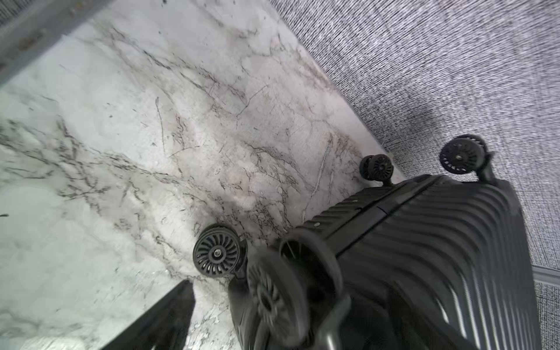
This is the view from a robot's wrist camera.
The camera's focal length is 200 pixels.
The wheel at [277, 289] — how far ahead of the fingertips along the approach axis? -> I'd say 1.0 cm.
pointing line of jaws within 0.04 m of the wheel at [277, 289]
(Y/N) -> Y
